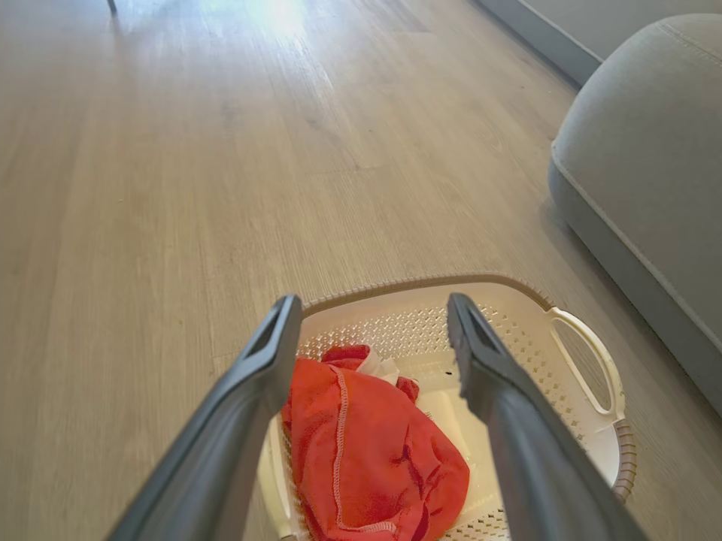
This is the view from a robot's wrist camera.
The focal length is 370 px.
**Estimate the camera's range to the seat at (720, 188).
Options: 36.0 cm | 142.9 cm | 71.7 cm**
36.0 cm

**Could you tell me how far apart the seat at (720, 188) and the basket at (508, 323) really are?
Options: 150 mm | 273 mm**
273 mm

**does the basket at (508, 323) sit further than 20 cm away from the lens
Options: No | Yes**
Yes

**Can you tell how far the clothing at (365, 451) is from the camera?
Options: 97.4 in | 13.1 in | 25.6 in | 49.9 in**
13.1 in

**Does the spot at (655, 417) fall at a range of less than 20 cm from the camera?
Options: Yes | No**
No

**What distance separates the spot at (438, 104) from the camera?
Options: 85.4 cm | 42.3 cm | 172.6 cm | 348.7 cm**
85.4 cm

